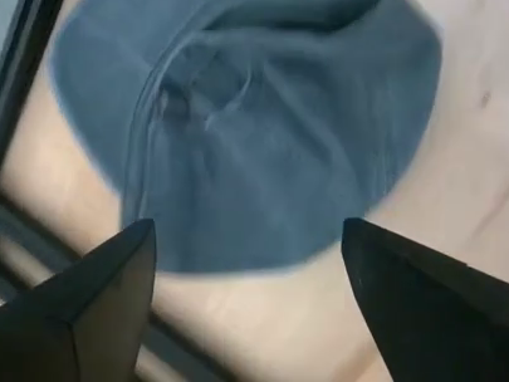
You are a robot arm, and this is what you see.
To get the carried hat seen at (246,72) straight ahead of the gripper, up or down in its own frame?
Up

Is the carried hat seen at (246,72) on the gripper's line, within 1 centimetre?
No

